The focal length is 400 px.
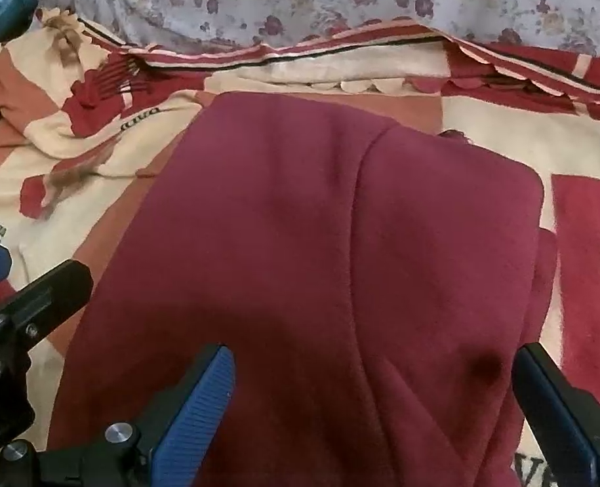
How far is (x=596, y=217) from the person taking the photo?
197mm

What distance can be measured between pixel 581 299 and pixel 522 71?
0.239m

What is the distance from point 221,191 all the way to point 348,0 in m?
0.308

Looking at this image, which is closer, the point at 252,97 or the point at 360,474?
the point at 360,474

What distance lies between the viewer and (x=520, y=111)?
0.964 ft

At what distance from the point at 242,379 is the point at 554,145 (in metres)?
0.273

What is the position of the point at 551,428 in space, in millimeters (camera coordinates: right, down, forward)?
(57, 44, 74)

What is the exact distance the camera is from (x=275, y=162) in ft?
0.615

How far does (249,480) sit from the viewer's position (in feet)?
0.348

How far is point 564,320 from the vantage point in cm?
16.1

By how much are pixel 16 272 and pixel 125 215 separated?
0.379 feet

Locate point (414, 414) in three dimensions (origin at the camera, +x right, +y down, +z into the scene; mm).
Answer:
(31, 48, 103)

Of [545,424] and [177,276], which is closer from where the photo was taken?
[545,424]

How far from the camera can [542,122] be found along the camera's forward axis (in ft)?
0.916

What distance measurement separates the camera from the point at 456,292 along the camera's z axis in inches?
4.85

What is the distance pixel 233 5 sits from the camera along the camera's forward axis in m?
0.425

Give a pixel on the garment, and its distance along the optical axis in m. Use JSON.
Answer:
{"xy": [311, 288], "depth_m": 0.140}

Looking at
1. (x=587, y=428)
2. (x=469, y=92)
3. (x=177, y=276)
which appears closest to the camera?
(x=587, y=428)
